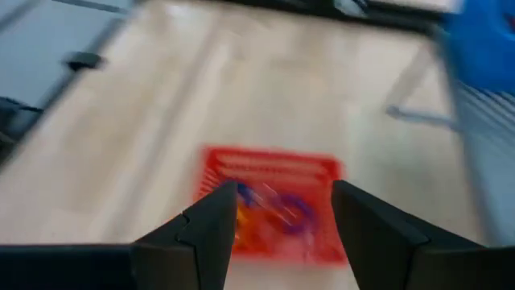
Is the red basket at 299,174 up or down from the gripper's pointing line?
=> down
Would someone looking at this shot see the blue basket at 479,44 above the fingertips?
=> yes
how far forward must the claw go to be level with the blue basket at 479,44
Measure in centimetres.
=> 13.8 cm
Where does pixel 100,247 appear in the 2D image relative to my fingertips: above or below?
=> below
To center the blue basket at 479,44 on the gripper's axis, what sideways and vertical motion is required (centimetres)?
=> 17.5 cm to the right / 5.9 cm up
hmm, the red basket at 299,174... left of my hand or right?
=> right
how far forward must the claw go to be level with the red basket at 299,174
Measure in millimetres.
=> 182 mm
